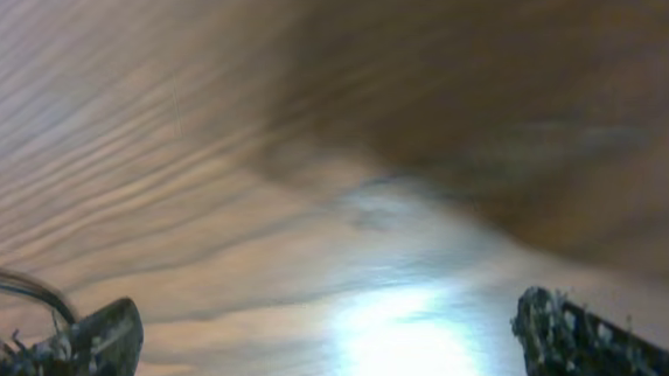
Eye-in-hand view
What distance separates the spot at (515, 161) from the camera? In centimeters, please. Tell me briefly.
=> 12.0 centimetres from the camera.
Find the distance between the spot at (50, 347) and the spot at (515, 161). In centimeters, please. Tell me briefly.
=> Around 12.7 centimetres.
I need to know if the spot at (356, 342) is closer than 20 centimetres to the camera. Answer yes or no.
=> yes
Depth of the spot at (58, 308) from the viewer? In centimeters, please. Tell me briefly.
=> About 19.1 centimetres.
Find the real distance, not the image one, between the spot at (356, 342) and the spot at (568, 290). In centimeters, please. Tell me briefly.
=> It comes to 7.4 centimetres.
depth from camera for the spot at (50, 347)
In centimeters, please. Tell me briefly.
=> Its depth is about 6.8 centimetres.
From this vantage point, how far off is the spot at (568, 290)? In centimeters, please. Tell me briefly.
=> Maybe 12.0 centimetres.
